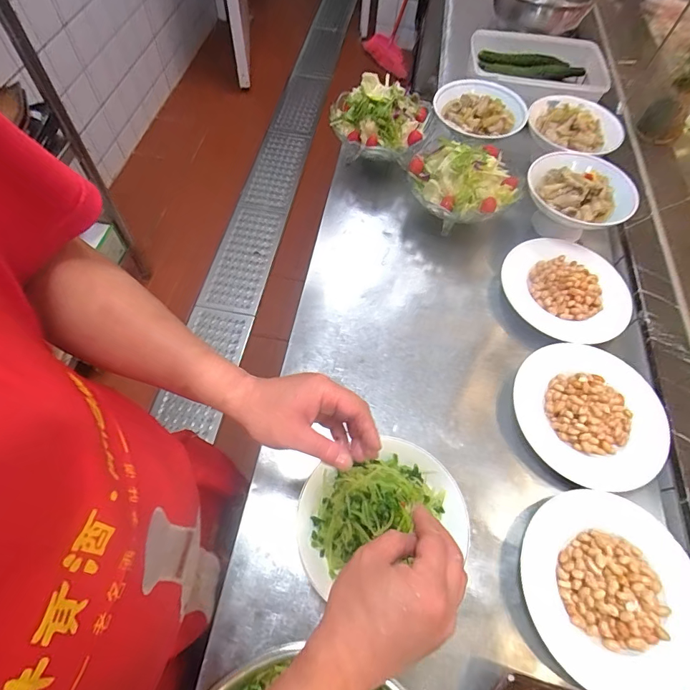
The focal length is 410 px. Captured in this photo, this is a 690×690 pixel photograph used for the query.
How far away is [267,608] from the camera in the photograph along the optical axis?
0.514m

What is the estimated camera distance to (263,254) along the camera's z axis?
1.799 metres

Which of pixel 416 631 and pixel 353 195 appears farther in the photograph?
pixel 353 195

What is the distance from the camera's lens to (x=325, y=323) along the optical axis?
71.9 cm

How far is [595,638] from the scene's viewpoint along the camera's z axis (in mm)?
505

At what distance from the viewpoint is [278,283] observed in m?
1.756

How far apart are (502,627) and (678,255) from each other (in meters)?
0.839

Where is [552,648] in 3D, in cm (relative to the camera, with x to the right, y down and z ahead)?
(25.4, 37.0, 50.1)

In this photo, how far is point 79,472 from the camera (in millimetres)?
235

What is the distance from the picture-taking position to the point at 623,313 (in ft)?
2.509

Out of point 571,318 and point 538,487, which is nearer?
point 538,487

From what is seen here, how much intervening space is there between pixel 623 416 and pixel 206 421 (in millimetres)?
724

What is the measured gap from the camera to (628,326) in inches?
29.47

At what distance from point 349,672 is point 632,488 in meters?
0.535

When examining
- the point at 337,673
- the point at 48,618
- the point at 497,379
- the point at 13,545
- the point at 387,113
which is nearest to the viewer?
the point at 13,545

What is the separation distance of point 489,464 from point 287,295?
127.0 centimetres

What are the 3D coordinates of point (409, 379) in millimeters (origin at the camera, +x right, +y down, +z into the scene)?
(107, 57, 679)

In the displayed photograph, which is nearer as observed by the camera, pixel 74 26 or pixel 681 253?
pixel 681 253

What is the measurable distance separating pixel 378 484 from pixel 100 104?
2190mm

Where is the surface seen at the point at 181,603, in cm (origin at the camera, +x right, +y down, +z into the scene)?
(-14.7, 23.2, 36.9)

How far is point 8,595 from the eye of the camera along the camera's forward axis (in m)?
0.202

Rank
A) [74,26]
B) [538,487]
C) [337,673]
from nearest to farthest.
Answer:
[337,673]
[538,487]
[74,26]

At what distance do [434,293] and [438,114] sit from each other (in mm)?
442
